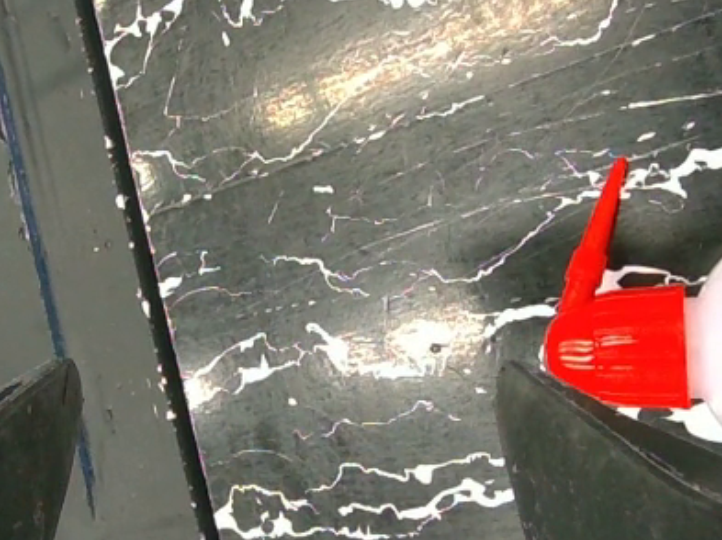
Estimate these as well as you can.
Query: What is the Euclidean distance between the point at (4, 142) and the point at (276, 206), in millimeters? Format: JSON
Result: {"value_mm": 160}
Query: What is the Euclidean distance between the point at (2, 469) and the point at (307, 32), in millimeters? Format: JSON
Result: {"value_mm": 217}
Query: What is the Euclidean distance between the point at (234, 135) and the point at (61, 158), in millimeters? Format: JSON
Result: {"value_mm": 98}
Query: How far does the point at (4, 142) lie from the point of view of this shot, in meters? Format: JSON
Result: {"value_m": 0.346}
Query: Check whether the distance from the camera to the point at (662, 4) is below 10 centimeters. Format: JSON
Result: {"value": false}
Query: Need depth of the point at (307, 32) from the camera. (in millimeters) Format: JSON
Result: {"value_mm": 279}
